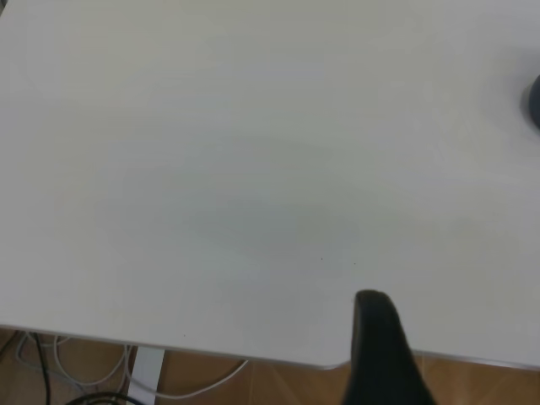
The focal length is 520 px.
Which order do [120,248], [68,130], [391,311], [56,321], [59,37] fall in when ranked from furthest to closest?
[59,37]
[68,130]
[120,248]
[56,321]
[391,311]

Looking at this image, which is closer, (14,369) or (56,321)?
(56,321)

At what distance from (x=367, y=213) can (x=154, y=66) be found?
253 mm

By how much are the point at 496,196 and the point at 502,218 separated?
2.4 cm

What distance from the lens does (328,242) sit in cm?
45.4

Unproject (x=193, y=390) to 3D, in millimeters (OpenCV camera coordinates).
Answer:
(-137, 303, 868)

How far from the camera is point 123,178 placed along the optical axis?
0.459m

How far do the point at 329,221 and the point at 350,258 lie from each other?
3.8 cm

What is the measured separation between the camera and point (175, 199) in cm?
45.6

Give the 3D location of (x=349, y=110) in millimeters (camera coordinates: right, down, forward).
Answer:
(74, -98, 516)

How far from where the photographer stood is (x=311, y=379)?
89.1 centimetres

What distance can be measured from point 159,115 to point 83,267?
0.159 metres

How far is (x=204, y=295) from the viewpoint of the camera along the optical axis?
423 millimetres

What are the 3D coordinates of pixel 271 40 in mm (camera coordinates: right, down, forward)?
(-5, -177, 543)

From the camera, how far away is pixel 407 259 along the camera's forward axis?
455 mm

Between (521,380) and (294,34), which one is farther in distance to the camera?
(521,380)

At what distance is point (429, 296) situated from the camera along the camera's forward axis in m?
0.443

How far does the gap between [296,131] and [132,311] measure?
0.224 metres

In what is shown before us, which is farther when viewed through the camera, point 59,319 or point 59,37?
point 59,37

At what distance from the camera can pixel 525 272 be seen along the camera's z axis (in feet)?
1.517

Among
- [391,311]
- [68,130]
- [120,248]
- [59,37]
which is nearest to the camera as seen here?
[391,311]

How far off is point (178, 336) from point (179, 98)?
22.8 centimetres

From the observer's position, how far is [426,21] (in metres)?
0.578
